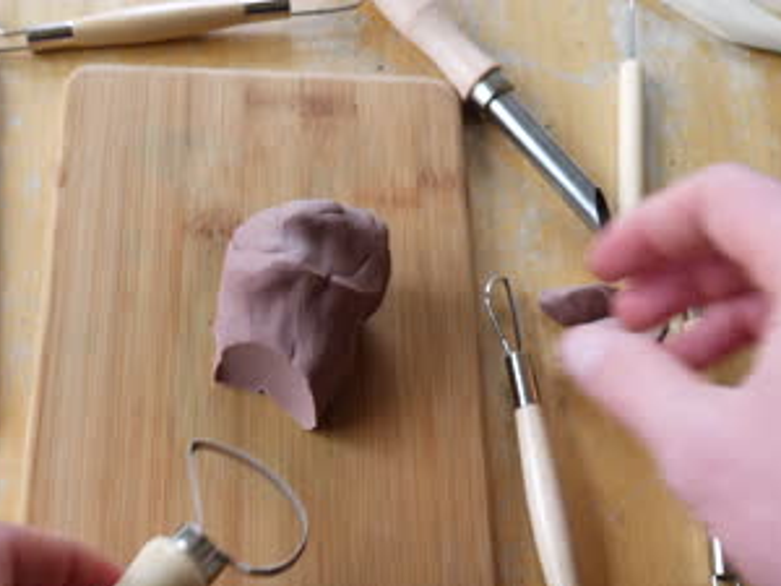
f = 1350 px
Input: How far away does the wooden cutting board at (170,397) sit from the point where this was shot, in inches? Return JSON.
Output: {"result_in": 23.0}
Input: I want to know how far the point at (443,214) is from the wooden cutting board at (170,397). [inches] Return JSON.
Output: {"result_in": 6.2}
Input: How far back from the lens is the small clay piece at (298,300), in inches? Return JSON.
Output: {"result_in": 21.7}
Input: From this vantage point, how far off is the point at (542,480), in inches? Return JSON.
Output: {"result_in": 22.5}
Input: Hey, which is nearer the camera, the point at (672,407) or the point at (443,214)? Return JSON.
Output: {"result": "point at (672,407)"}
